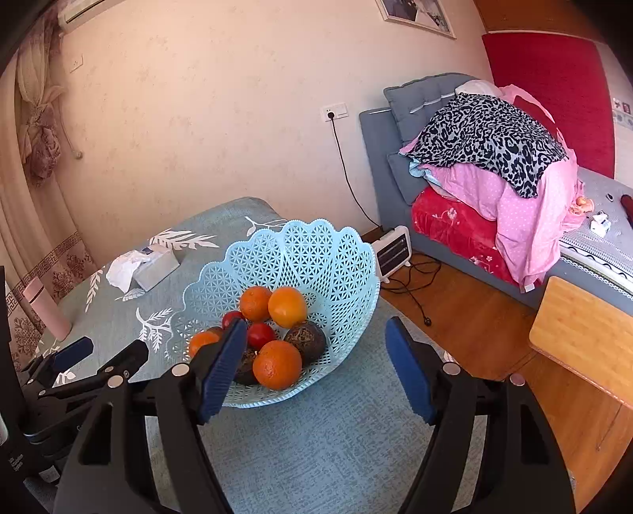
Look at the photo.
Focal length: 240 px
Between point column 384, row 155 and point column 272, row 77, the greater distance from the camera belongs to point column 384, row 155.
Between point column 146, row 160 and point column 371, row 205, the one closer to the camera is point column 146, row 160.
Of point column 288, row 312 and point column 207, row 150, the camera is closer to point column 288, row 312.
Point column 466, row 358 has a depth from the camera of seventy-nine centimetres.
